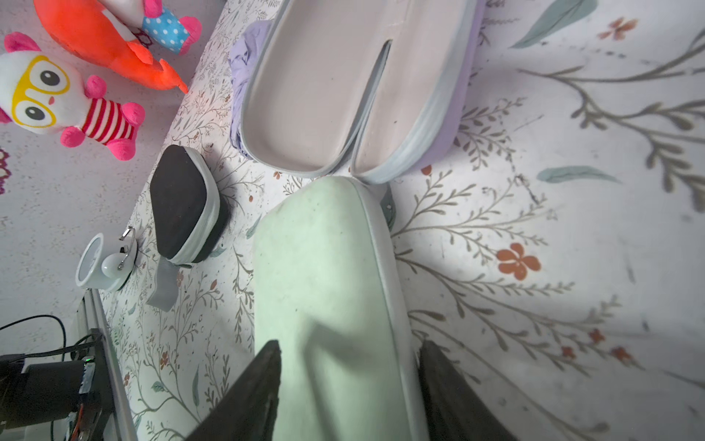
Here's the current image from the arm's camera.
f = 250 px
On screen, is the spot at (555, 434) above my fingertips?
No.

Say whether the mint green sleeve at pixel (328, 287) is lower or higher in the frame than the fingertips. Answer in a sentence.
The mint green sleeve at pixel (328, 287) is higher in the frame.

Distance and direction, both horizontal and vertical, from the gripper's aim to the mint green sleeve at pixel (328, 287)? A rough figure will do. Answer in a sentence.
Move the gripper 9mm left and 21mm up.

